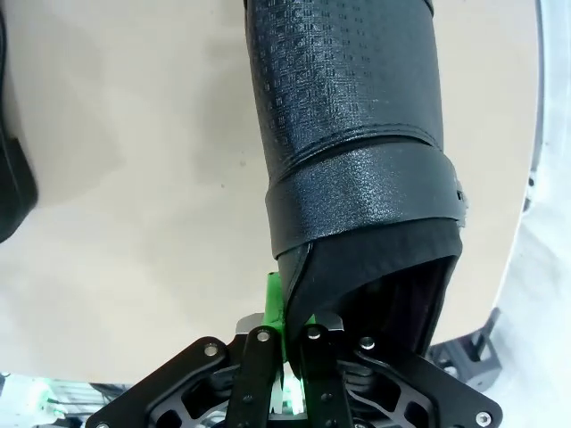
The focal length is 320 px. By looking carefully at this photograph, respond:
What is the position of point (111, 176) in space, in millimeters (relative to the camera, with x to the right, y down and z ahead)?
(-153, -40, 254)

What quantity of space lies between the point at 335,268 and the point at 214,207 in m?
0.20

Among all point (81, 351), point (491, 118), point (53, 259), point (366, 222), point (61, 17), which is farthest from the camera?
point (81, 351)

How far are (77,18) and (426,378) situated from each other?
0.31 meters

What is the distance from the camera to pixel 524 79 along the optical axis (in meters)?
0.24

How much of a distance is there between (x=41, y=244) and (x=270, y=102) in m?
0.32

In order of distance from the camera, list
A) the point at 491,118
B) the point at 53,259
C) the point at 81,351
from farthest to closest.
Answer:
the point at 81,351
the point at 53,259
the point at 491,118

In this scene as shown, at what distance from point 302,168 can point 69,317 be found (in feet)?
1.27

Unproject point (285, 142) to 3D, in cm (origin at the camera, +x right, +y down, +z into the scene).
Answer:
(0.0, -2.5, 10.2)

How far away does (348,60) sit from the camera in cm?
9.2

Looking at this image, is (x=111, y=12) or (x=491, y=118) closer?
(x=111, y=12)

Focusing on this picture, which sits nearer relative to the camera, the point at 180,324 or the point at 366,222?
the point at 366,222

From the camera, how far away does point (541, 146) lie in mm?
1049

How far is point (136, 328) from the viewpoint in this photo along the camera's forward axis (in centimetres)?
34.2

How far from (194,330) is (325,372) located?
29.7cm

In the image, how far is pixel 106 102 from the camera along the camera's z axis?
0.22 meters

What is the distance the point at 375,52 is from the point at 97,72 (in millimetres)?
225

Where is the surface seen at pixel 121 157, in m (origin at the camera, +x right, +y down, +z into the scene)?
(-0.139, -0.055, 0.247)

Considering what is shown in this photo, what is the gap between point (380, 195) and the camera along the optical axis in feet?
0.29

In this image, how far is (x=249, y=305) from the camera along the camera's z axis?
0.33 meters

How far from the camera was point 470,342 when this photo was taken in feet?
5.73

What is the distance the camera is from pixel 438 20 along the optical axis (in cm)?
21.1

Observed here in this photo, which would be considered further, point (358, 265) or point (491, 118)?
point (491, 118)
